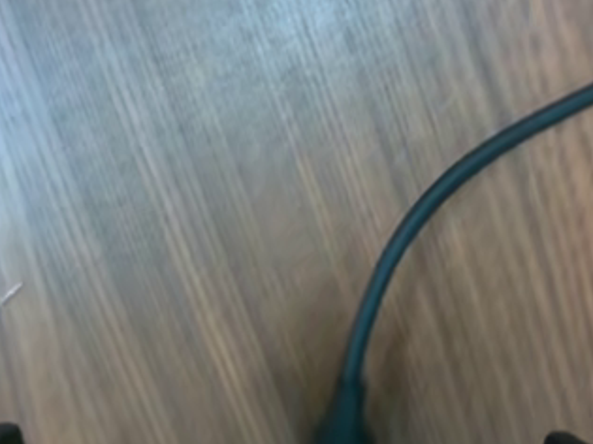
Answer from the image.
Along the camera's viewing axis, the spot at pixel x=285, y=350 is 5.9 inches out.
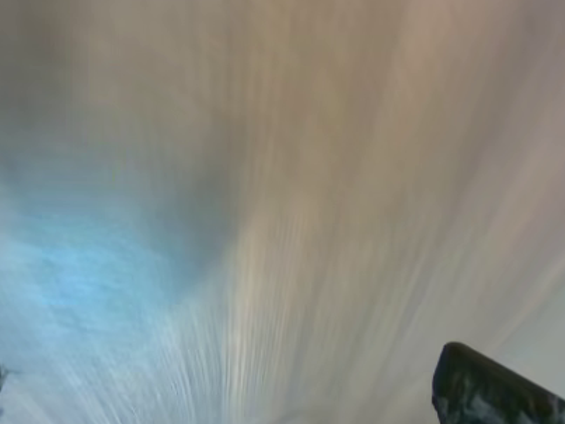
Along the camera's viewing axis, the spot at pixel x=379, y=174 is 8.4 inches out.
